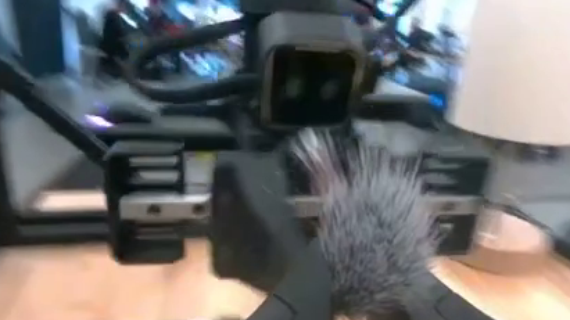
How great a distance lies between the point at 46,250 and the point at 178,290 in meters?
0.195

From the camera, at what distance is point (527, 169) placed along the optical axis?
3.851m

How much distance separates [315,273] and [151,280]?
0.466 meters

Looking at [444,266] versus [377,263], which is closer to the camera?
[377,263]

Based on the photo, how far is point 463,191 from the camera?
0.222m

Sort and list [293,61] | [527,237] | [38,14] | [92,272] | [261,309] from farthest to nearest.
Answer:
[38,14]
[527,237]
[92,272]
[293,61]
[261,309]

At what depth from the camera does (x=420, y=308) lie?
6.8cm

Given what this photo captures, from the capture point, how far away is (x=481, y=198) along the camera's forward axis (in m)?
0.217

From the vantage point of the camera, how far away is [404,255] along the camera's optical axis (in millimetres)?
84

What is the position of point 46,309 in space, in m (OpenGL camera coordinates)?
(-0.236, -0.149, -0.448)

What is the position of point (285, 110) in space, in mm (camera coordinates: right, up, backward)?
(0, 24, -223)

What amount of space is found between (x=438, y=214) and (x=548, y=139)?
0.368m

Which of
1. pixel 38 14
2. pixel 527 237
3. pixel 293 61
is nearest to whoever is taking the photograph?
pixel 293 61

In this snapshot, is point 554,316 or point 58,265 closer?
point 554,316

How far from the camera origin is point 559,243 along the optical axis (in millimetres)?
602

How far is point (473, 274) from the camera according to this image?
1.779 ft

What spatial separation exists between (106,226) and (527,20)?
56.8cm

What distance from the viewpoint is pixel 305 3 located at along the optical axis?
26.1 centimetres

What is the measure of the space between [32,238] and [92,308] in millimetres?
172

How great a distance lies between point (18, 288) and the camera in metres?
0.480

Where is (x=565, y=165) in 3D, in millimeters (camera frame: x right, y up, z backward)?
(2582, -52, -4010)

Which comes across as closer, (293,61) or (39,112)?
(293,61)

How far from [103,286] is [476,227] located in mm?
411
